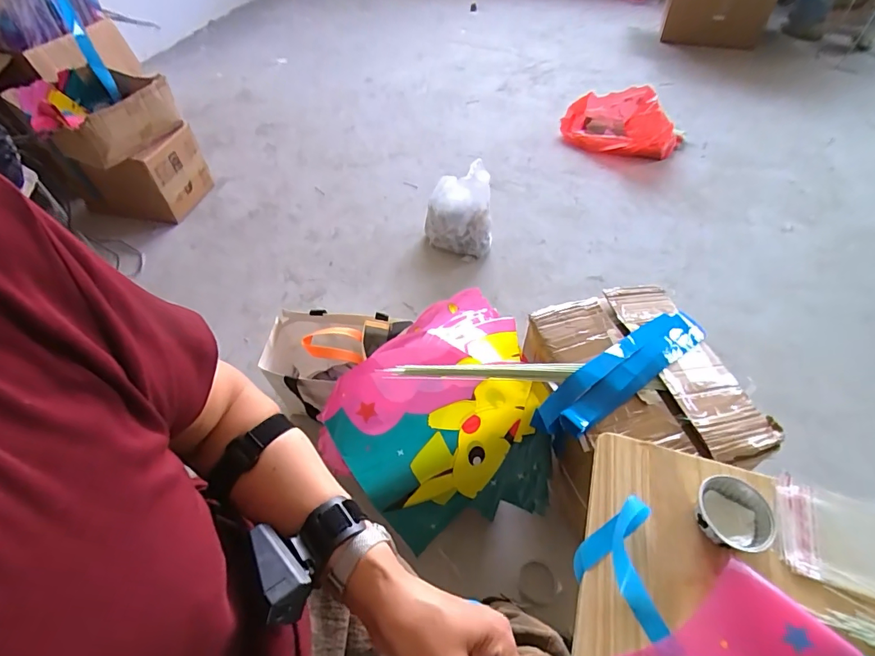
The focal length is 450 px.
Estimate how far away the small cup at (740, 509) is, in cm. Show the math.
Edge pixels: (695, 514), (773, 514)
Real size ≈ 9.2 cm
Size in the image = 773 - 695 = 78 px
Depth = focal length · real size / size in the image = 450 · 9.2 / 78 = 53.1 cm
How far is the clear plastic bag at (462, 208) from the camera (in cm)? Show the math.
Edge pixels: (476, 158), (476, 258)
Real size ≈ 34.2 cm
Size in the image = 258 - 158 = 100 px
Depth = focal length · real size / size in the image = 450 · 34.2 / 100 = 153.9 cm
